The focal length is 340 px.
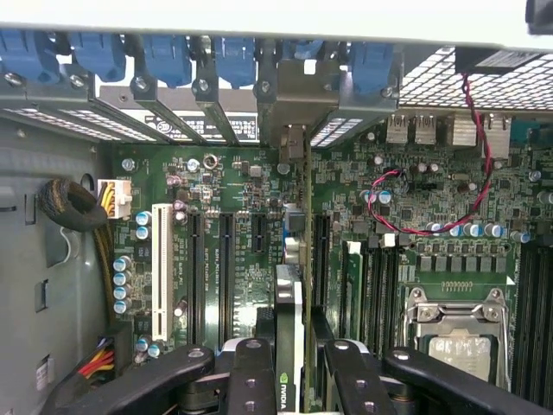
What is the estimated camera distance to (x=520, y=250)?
23.1 cm

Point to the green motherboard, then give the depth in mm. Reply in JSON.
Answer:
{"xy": [251, 286], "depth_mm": 226}

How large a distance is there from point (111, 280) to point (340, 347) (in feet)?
0.564

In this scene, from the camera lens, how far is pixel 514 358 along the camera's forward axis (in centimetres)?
23.5

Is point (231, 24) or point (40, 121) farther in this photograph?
point (40, 121)

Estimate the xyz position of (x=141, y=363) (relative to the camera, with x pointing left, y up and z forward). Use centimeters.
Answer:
(8.7, -9.8, 21.8)

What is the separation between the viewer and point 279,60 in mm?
110

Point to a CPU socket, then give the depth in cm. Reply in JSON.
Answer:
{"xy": [458, 338], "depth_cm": 22.7}

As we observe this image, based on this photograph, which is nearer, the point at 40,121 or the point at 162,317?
the point at 40,121

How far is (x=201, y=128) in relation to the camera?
0.582ft

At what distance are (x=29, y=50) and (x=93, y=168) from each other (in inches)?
4.76

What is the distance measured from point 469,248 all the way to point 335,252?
91 mm

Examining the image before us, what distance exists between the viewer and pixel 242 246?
224mm

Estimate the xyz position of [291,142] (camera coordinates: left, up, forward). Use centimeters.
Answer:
(-0.7, 3.1, 15.0)

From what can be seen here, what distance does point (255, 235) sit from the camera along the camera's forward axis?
8.76 inches

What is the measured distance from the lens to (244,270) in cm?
22.5

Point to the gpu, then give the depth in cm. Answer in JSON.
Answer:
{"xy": [291, 324], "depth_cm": 13.6}

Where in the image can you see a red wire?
(426, 233)

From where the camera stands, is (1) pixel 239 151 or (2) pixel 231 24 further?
(1) pixel 239 151

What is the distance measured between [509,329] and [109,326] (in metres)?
0.275

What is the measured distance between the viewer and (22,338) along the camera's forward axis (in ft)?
0.498
